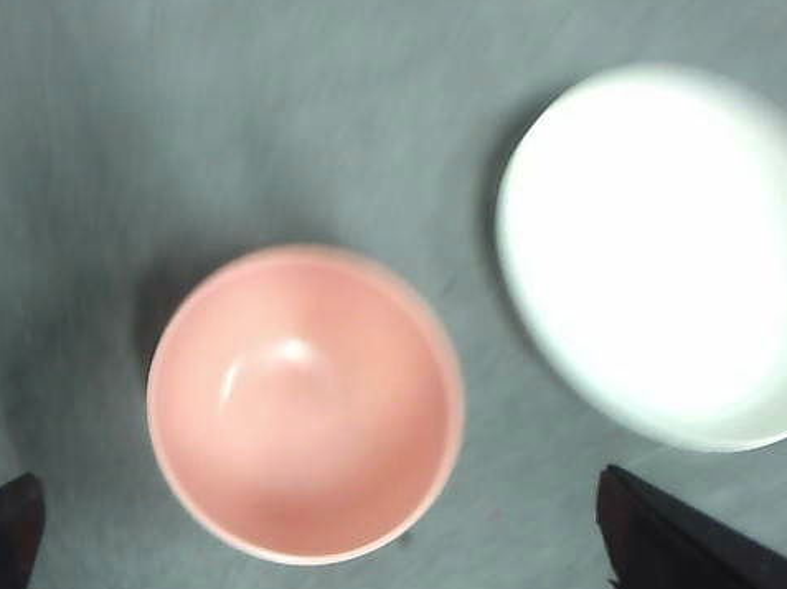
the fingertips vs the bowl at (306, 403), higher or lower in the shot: lower
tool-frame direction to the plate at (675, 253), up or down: down
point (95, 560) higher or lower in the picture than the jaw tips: lower
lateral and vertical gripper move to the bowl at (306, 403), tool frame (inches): left 0.4, then down 3.5
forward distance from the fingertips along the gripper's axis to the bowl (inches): 7.9
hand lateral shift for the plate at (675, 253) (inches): right 7.3
